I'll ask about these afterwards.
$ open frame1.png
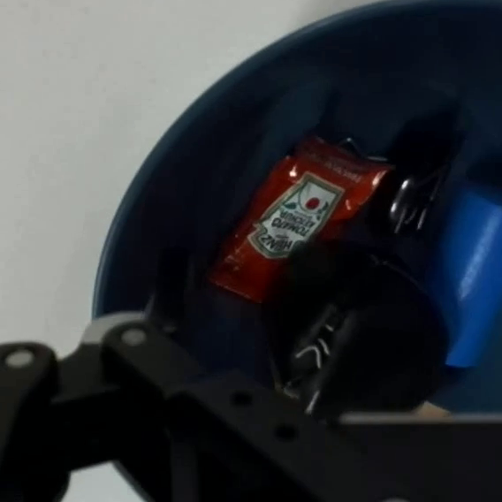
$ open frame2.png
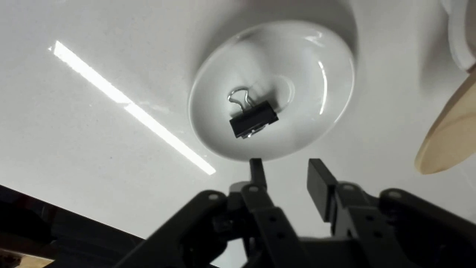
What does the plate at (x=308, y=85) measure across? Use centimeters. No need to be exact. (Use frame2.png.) 12 centimeters
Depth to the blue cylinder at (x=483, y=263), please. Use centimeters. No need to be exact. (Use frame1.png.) 21 centimeters
